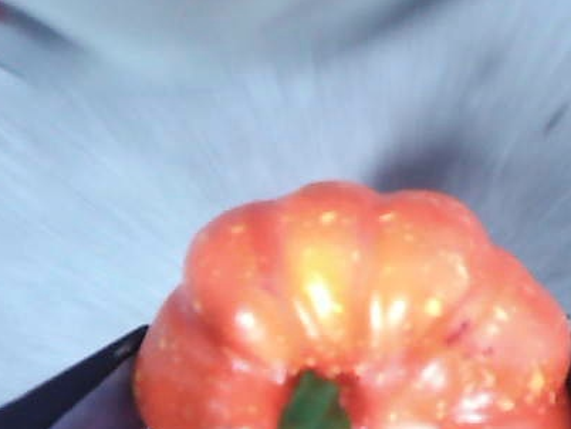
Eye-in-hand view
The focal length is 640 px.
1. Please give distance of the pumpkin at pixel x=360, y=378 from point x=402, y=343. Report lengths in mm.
8
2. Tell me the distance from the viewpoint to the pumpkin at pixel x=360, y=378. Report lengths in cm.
9.7
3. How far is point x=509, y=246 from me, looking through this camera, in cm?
18.7
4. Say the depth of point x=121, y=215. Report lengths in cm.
20.7
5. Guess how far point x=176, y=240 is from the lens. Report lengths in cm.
20.5
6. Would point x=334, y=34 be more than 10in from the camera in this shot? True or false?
false
